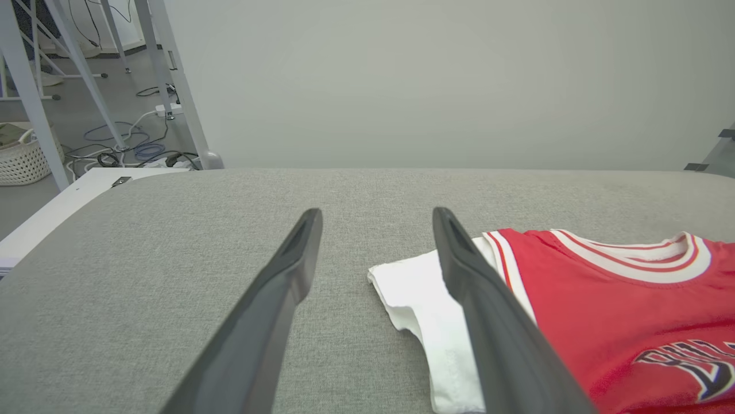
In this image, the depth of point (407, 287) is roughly 0.215 m.
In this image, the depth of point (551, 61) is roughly 0.502 m.
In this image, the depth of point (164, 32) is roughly 0.484 m.
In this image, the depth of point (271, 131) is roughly 0.600 m.
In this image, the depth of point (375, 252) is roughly 0.260 m.
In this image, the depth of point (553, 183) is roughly 0.384 m.
